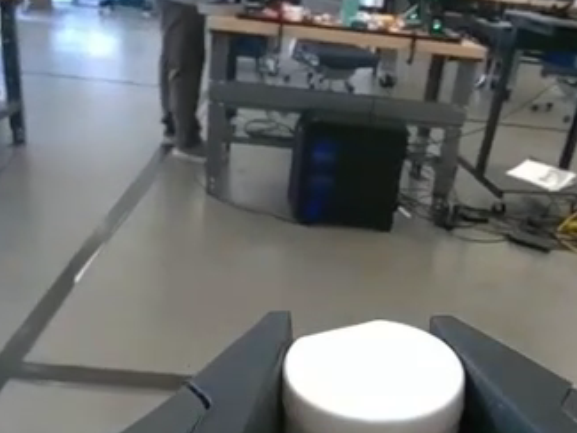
For the log: distance between the surface at (528, 27) and the white-capped paint bottle at (371, 401)? -> about 2.97 meters
Is distance camera to the white-capped paint bottle at (371, 401) smaller than 0.06 meters? True or false? -> false
So how far away from us is the surface at (73, 84) in this picture? -> about 4.35 meters
How far off is the surface at (499, 244) from whoever took this picture? -> about 2.62 meters
How much distance separates the camera from the surface at (569, 284)? -> about 2.34 meters
Please report the distance between the lens and the surface at (451, 313). -> about 2.06 meters
In this picture, how far from the camera is the surface at (528, 201)? -> about 3.05 meters
